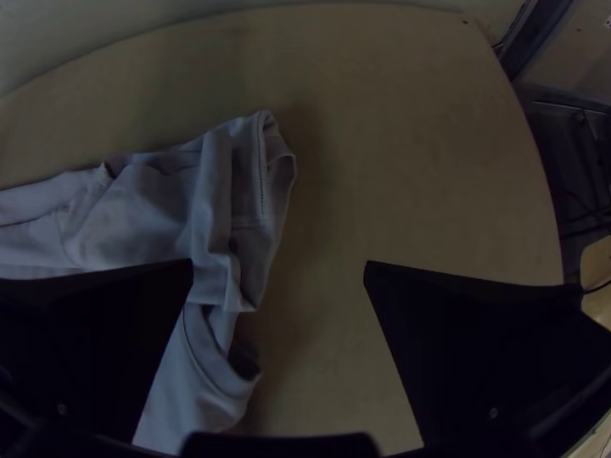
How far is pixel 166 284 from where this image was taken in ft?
0.281

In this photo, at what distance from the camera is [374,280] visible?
0.337ft

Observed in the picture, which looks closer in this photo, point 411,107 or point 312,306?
point 312,306

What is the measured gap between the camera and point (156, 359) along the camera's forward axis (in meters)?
0.079

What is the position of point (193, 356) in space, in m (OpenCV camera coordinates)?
(-0.071, 0.086, 0.168)

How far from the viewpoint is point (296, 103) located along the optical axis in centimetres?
24.0

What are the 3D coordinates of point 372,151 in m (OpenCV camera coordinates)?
(0.057, -0.063, 0.233)

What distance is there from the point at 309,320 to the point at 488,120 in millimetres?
256

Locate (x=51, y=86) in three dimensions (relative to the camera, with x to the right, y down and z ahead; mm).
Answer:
(-347, -185, 248)

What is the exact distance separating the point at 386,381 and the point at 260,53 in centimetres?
31.9

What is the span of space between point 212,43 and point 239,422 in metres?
0.363

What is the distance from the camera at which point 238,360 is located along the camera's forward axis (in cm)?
20.2

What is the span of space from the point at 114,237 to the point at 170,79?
0.557 feet

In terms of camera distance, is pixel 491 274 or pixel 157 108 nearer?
pixel 491 274

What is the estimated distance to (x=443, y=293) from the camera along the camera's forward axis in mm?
67

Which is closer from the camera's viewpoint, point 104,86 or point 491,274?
point 491,274

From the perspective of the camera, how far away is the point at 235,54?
0.819ft

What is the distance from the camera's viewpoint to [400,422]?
0.644ft

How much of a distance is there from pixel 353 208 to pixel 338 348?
10.8 cm

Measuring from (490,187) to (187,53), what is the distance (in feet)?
1.090

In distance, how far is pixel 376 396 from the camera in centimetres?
20.1
